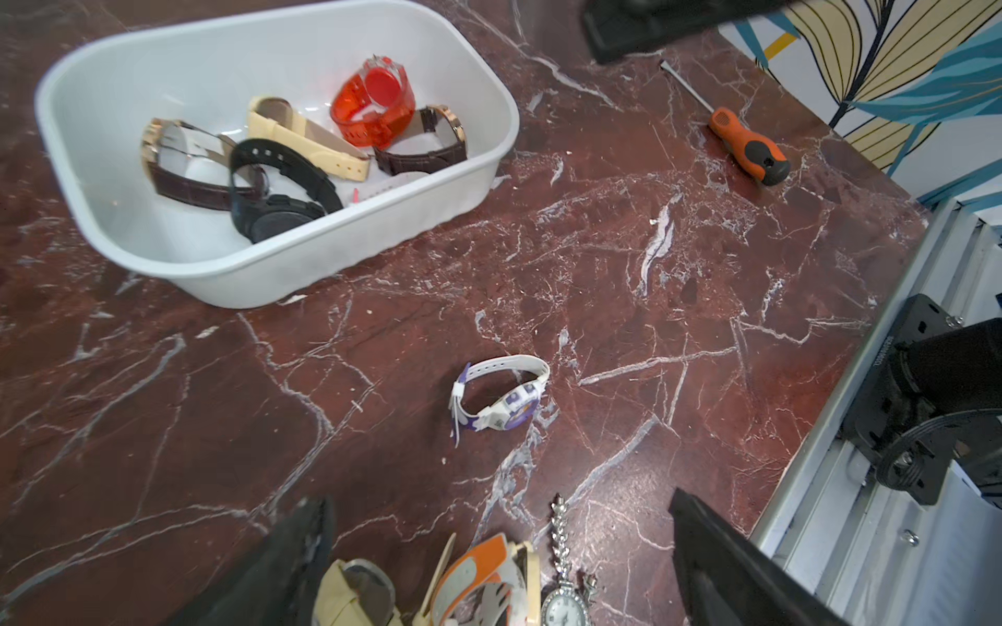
Treating the picture as a map oriented with south at the top, which is further south: the beige watch @ 276,122 or the white-and-purple watch @ 516,407? Answer in JSON.
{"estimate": "the beige watch"}

Which direction, left or right as seen by the camera, moves the beige watch @ 276,122 horizontally farther from the white-and-purple watch @ 516,407? Answer in JSON.
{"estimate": "left"}

